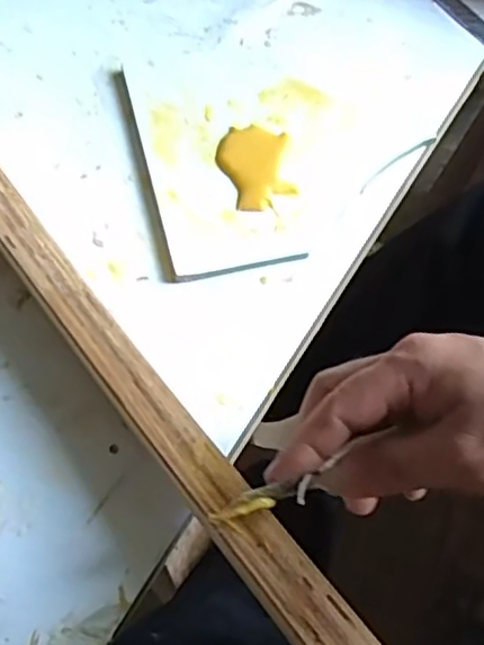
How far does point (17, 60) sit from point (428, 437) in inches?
16.58

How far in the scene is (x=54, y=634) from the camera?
346 millimetres

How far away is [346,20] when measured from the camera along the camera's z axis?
22.08 inches

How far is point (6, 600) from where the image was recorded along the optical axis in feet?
1.163

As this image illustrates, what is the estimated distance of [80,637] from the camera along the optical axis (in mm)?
346

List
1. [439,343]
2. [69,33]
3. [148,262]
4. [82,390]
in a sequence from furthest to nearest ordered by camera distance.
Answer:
[69,33]
[148,262]
[82,390]
[439,343]

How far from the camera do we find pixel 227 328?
1.415 feet

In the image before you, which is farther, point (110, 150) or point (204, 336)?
point (110, 150)

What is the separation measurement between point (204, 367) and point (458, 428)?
0.179 metres

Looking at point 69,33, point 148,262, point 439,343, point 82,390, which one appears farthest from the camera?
point 69,33

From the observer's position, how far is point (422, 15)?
568 mm

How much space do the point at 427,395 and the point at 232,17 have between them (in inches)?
15.18

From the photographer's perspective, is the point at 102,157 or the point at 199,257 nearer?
the point at 199,257

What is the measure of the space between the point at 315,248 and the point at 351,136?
100 millimetres

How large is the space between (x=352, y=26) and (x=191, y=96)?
0.145 metres

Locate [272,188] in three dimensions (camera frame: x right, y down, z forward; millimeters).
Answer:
(21, -86, 469)

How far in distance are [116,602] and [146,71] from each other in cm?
35.6

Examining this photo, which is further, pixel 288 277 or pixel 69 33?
pixel 69 33

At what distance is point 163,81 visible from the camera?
515 mm

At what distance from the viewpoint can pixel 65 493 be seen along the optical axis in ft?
1.252

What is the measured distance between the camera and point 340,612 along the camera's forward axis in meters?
0.292

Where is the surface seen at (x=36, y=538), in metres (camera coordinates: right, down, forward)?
(-0.106, 0.113, 0.370)

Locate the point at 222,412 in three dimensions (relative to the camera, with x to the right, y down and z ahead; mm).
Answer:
(-11, 52, 404)
